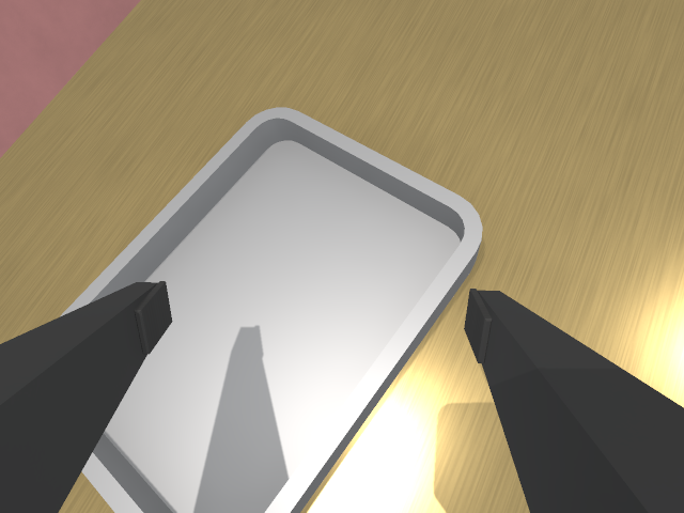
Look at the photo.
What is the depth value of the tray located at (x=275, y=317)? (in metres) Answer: About 0.188 metres from the camera.
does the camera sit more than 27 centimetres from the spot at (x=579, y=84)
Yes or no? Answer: No.
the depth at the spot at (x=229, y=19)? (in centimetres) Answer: Approximately 27.8 centimetres.
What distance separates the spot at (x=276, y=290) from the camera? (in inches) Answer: It's roughly 7.6 inches from the lens.
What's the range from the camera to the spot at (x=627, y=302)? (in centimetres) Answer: 17.0 centimetres, roughly.
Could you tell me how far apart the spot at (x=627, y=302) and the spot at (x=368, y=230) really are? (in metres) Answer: I'd say 0.106 metres.
